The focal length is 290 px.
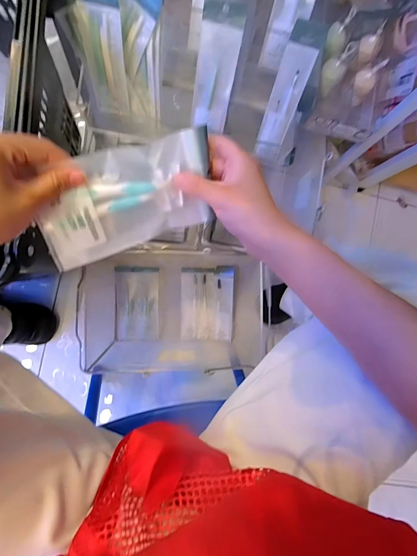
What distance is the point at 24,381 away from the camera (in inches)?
14.25

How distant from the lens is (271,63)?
1.527 ft

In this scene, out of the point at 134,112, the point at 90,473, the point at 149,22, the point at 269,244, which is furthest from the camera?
the point at 134,112

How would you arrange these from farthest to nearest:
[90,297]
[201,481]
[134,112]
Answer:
[90,297], [134,112], [201,481]

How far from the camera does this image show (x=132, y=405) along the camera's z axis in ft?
2.264

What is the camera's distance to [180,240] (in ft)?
2.253

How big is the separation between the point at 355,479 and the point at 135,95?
0.582m

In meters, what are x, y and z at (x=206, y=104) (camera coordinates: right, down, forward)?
(-0.003, -0.283, 0.467)

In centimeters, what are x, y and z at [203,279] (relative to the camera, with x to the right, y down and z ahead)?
(-1.3, 0.3, 72.4)

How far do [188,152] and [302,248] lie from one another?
14.4 cm

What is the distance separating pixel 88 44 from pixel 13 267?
1.054 ft

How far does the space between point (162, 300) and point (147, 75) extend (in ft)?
1.506

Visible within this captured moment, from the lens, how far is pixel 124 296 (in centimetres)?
69.8

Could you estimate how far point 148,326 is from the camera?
0.706 meters

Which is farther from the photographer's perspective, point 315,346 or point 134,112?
point 134,112

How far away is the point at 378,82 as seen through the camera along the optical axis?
62.2cm

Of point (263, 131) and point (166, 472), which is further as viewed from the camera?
point (263, 131)

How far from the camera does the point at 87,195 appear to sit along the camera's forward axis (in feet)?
0.790

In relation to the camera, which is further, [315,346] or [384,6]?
[384,6]

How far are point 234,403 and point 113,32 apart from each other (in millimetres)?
526

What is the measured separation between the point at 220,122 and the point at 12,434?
1.705 feet

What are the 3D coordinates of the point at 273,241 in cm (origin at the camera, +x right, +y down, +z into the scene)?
(5.7, -3.1, 24.7)

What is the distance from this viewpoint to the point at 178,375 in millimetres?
713
